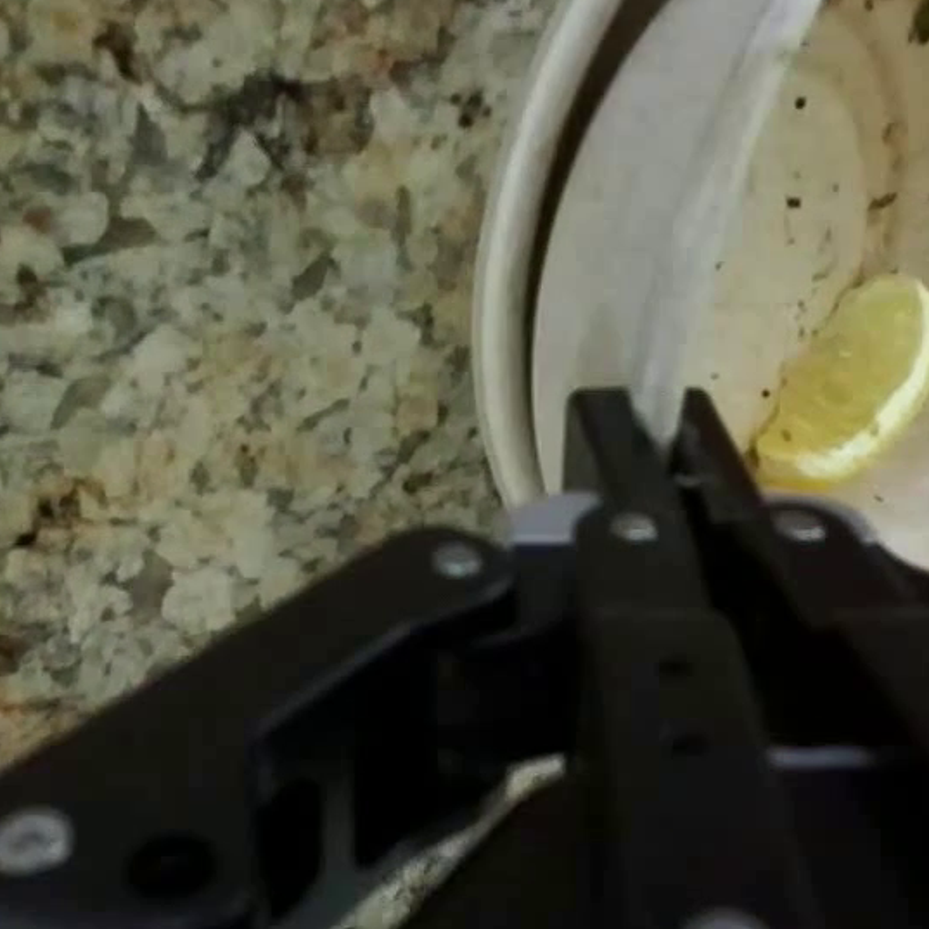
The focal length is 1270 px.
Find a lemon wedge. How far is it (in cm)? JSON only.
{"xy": [862, 379], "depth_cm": 27.2}
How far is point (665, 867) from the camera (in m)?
0.074
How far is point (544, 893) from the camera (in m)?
0.083
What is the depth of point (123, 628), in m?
0.279
